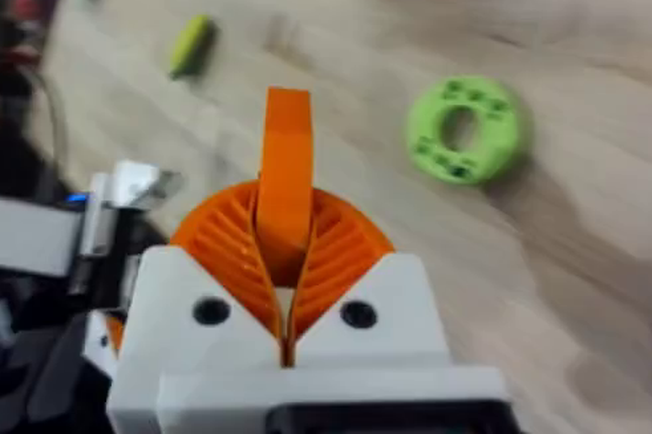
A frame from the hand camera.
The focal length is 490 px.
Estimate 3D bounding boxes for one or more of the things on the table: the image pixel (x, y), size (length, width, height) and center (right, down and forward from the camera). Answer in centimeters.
green ring: [499, 138], [8.8, 8.6, 2.1], [11.3, -6.8, 40.6] cm

